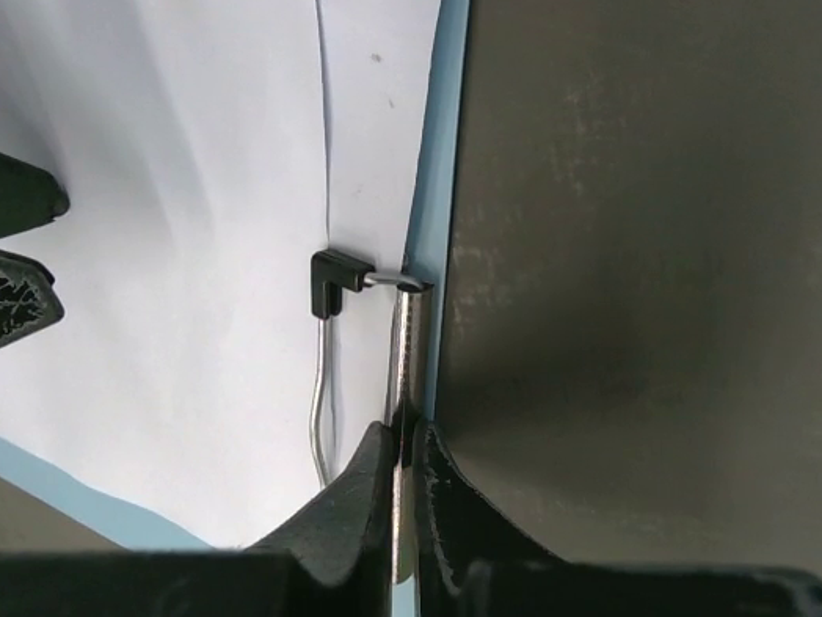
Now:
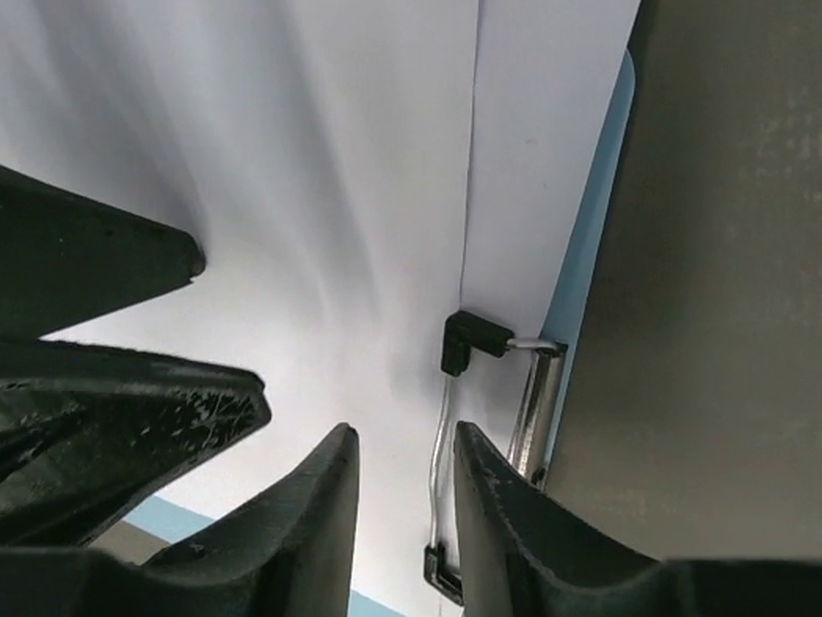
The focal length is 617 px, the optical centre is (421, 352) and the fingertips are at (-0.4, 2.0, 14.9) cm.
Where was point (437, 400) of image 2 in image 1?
[312, 348]
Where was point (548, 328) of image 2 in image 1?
[411, 264]
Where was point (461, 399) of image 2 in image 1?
[338, 346]
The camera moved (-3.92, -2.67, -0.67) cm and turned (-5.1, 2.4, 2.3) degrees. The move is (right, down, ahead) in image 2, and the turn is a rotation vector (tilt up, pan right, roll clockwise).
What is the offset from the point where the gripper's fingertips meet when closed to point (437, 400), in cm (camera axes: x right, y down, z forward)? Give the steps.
In image 1: (312, 348)
Lens distortion: small
Without the rotation = (312, 348) rotated by (5.1, -2.4, -2.3) degrees = (283, 298)
Shift in x = 283 - 437 = -154 px
Pixels from centre = 283 - 421 = -138 px
Depth = (focal length * move right - pixels from centre * move ahead) / shift = (617 * (-3.92) - (-138) * (-0.67)) / (-154) = (-2418.64 - 92.46) / (-154) = -2511.1 / (-154) = 16.3 cm
Right of the camera = (x - centre x) * depth / focal length = (437 - 421) * 16.3 / 617 = 0.4 cm
Down from the camera = (y - centre y) * depth / focal length = (400 - 352) * 16.3 / 617 = 1.3 cm
Offset = (right, down, depth) - fingertips = (0.4, 1.3, 16.3) - (-0.4, 2.0, 14.9) = (0.8, -0.7, 1.4) cm
Between the fingers? maybe
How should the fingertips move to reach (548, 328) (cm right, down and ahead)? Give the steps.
In image 1: (411, 264)
Lens distortion: small
Without the rotation = (411, 264) rotated by (5.1, -2.4, -2.3) degrees = (380, 208)
Shift in x = 380 - 548 = -168 px
Pixels from centre = 380 - 421 = -41 px
Depth = (focal length * move right - pixels from centre * move ahead) / shift = (617 * (-3.92) - (-41) * (-0.67)) / (-168) = (-2418.64 - 27.47) / (-168) = -2446.11 / (-168) = 14.6 cm
Right of the camera = (x - centre x) * depth / focal length = (548 - 421) * 14.6 / 617 = 3.0 cm
Down from the camera = (y - centre y) * depth / focal length = (328 - 352) * 14.6 / 617 = -0.6 cm
Offset = (right, down, depth) - fingertips = (3.0, -0.6, 14.6) - (-0.4, 2.0, 14.9) = (3.4, -2.6, -0.3) cm
Between the fingers? no
